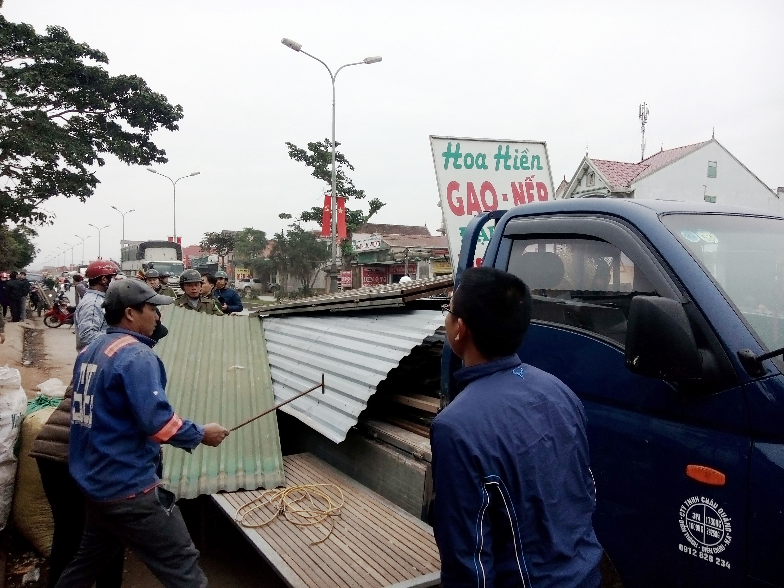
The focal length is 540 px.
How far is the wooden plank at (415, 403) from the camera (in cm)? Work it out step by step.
Edge pixels: (386, 395), (438, 410)
True span ≈ 37.3 cm
Span in pixels = √((438 - 386)² + (410 - 395)²) = 54 px
Depth = focal length · true span / span in pixels = 540 · 37.3 / 54 = 373.0 cm
